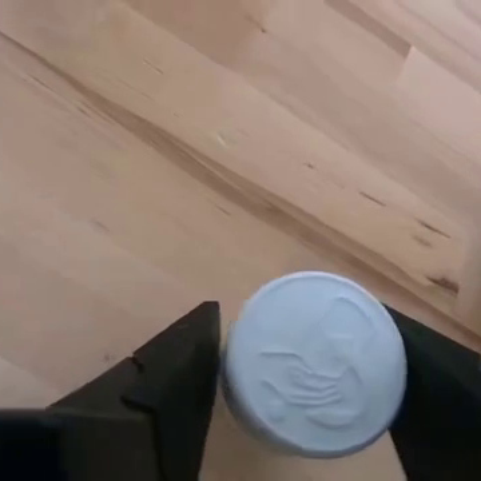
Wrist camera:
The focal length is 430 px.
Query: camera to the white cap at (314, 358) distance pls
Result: 7.7 cm
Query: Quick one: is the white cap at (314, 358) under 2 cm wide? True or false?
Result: False
